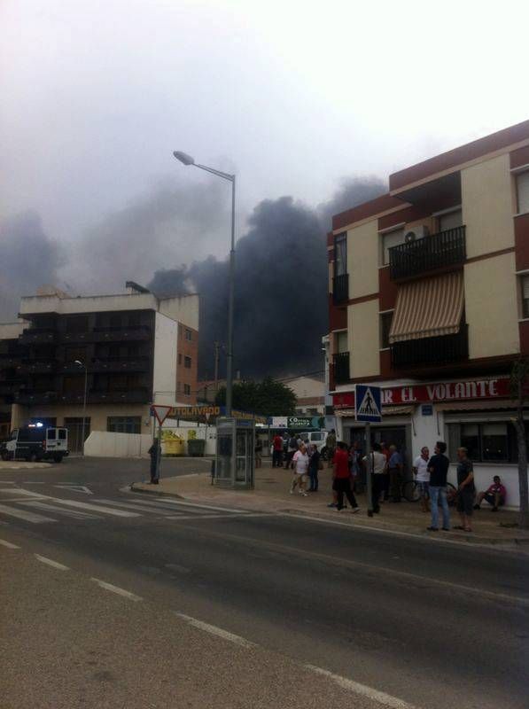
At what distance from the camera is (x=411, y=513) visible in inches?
669

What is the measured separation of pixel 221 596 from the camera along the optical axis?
720 cm

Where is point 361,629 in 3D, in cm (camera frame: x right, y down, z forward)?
(89, 253, 610)

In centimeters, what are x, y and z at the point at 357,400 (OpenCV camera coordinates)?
(217, 107, 1548)

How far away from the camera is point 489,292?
19688 millimetres

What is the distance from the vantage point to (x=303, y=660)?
5.17 m

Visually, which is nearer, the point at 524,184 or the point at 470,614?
the point at 470,614

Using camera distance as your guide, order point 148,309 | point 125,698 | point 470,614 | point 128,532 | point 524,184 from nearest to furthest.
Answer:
point 125,698, point 470,614, point 128,532, point 524,184, point 148,309

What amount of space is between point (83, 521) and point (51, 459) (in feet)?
107

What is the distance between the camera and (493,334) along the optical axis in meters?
19.4

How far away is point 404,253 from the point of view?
72.5 feet

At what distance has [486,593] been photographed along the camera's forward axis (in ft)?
26.2

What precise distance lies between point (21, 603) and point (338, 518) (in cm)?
1006

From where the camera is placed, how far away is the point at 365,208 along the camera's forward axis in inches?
968

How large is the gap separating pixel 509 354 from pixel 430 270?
3910 millimetres

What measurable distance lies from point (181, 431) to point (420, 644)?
4890cm

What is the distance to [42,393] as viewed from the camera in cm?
6900

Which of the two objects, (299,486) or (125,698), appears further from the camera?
(299,486)

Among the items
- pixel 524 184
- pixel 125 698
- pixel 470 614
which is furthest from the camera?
pixel 524 184

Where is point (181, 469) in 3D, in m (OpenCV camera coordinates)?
(-4.48, 6.18, 35.66)

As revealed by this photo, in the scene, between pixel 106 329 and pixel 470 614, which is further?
pixel 106 329

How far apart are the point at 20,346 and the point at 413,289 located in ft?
196

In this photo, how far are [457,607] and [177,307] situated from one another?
68.4m
